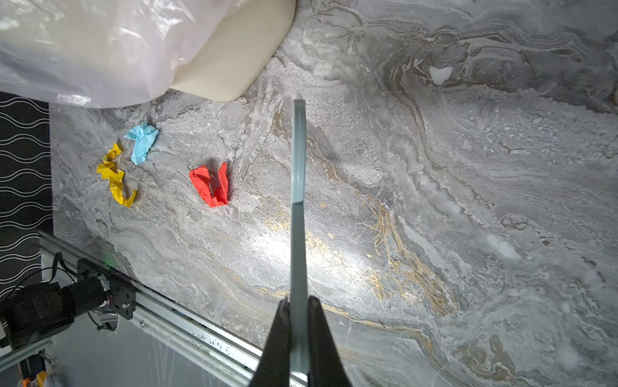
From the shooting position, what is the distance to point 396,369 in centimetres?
27.2

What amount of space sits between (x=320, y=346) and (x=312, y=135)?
247mm

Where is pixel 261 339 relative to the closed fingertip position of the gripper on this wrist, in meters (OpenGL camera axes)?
(-0.057, -0.177, -0.254)

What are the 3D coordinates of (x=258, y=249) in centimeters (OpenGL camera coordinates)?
(-6.1, -8.8, -33.5)

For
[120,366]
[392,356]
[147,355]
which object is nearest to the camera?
[392,356]

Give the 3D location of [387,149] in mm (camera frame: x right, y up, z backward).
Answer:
(105, 43, -255)

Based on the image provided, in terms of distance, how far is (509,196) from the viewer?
0.216 metres

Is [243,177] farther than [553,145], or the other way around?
[243,177]

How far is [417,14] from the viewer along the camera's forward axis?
0.232m

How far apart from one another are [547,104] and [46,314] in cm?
74.9

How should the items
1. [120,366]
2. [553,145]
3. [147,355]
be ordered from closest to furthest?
[553,145], [147,355], [120,366]

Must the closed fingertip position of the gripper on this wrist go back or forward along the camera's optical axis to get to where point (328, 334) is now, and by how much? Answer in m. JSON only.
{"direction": "back", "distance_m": 0.022}

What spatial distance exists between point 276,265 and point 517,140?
1.022 ft

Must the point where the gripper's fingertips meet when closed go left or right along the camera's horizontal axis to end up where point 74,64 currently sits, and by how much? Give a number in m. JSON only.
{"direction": "left", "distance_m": 0.146}

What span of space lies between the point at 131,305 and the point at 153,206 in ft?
0.704

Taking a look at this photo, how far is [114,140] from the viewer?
44.5 centimetres

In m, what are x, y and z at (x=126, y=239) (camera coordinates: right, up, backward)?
(-0.362, -0.102, -0.457)

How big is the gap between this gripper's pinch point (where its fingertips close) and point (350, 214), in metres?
0.196

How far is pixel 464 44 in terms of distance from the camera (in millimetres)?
219

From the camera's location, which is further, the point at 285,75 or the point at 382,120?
the point at 285,75

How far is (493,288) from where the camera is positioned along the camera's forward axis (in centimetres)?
22.8

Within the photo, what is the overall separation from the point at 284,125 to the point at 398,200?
173 mm

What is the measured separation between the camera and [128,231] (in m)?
0.452

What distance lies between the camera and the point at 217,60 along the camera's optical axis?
231 mm

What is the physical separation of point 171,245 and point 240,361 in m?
0.226

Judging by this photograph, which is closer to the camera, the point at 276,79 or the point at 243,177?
the point at 276,79

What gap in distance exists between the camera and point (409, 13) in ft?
0.769
